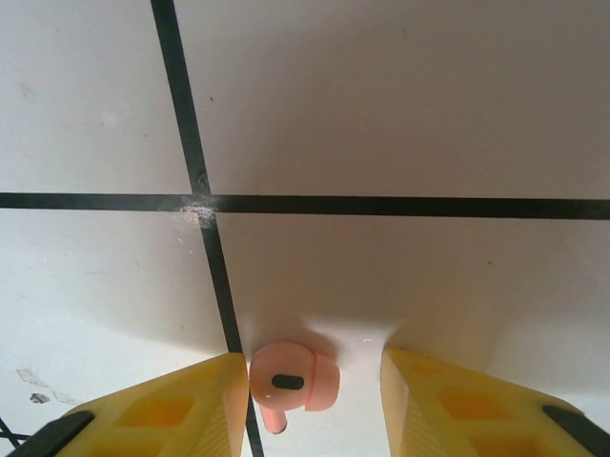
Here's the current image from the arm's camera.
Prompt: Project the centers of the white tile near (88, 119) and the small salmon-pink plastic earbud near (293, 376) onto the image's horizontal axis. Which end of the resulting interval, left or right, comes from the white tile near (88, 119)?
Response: left

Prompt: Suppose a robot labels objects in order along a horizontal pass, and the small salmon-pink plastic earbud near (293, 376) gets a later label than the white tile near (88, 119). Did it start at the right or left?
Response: left

